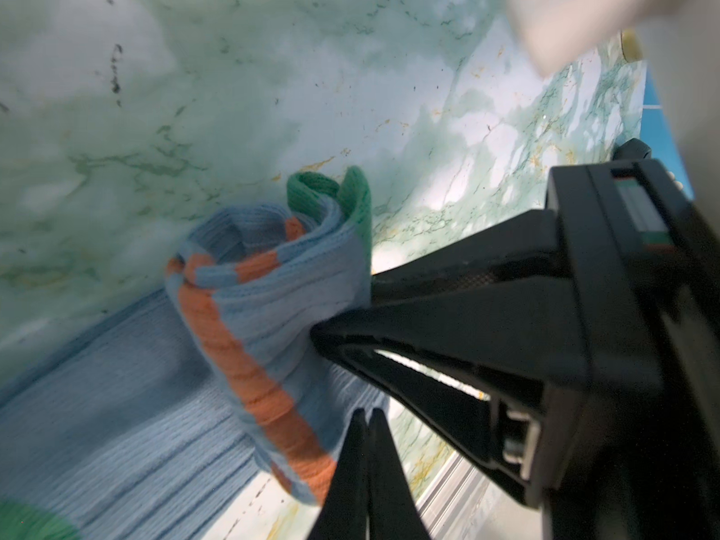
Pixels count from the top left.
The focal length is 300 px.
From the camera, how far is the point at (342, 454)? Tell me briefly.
0.076 metres from the camera.

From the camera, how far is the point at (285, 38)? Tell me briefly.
0.105 metres from the camera.

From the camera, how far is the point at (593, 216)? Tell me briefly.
0.071 metres from the camera.

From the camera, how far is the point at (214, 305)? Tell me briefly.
0.069 metres from the camera.

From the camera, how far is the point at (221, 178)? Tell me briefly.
0.104 metres from the camera.

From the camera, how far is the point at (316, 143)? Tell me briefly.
0.122 metres from the camera.

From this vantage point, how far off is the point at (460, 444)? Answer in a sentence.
I'd estimate 0.090 metres.

